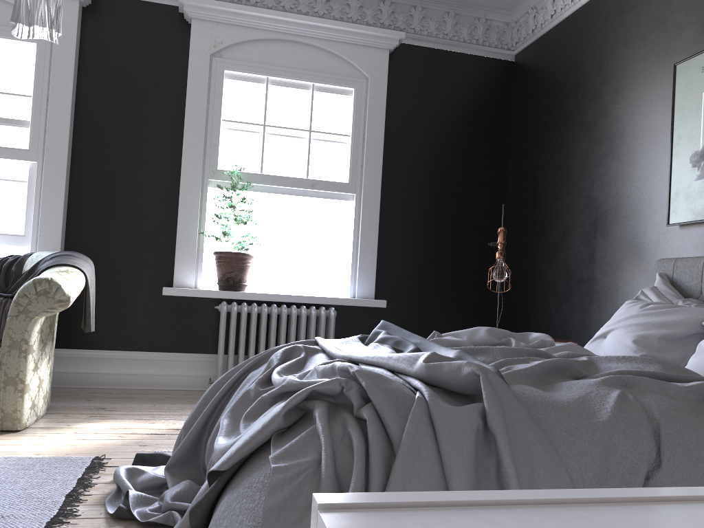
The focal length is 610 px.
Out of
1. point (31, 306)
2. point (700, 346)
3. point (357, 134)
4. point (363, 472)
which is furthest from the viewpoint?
point (357, 134)

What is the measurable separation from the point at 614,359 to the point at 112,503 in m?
2.25

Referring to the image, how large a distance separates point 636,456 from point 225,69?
4861mm

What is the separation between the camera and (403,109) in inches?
237

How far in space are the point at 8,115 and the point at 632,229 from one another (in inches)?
199

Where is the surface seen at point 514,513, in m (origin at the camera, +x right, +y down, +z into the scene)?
(0.05, 0.07, 0.19)

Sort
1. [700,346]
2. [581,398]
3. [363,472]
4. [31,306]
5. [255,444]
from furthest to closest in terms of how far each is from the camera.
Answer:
[31,306] → [700,346] → [581,398] → [255,444] → [363,472]

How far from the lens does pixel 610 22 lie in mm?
4810

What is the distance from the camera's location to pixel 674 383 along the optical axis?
7.01ft

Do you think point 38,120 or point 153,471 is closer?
point 153,471

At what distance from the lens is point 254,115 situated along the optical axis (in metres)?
5.60

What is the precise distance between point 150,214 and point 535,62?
3.91 metres

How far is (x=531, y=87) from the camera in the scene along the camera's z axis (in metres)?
5.95

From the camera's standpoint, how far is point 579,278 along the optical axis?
4.97 m

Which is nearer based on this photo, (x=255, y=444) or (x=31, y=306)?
(x=255, y=444)

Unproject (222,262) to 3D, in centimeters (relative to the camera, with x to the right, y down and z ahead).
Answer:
(-113, -12, 531)

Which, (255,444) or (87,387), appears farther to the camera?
(87,387)

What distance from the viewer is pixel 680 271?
3707 millimetres

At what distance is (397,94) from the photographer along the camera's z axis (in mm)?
6019

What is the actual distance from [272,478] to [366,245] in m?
4.36

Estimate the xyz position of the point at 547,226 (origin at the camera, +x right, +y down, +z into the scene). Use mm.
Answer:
(1765, -448, 5499)

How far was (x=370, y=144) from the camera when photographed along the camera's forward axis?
19.0 ft

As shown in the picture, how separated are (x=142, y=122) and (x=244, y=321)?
6.61ft
